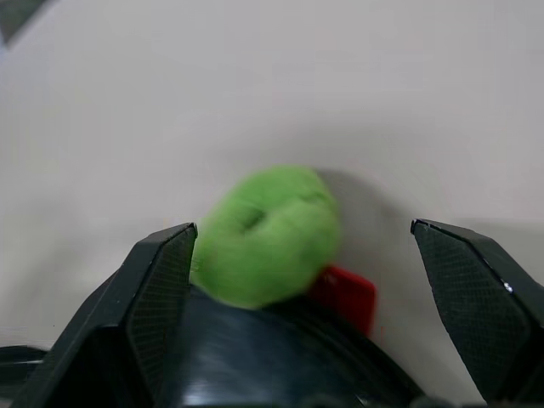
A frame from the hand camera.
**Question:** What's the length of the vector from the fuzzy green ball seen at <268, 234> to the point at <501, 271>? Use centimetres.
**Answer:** Roughly 6 cm

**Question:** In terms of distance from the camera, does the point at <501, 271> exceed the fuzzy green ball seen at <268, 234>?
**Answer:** Nope

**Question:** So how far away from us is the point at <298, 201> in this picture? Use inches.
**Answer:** Roughly 4 in

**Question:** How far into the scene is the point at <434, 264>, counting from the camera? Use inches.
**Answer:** Roughly 4 in

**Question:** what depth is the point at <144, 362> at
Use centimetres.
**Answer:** Roughly 6 cm

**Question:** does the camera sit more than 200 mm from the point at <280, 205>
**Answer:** Nope

